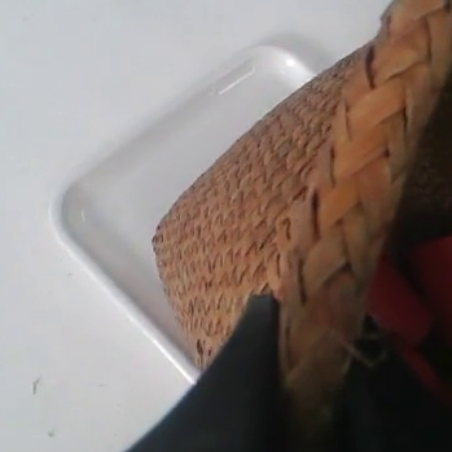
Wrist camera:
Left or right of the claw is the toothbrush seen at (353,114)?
I can't see the toothbrush here.
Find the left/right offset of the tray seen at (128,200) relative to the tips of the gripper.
Roughly 9 cm to the left for the tray seen at (128,200).
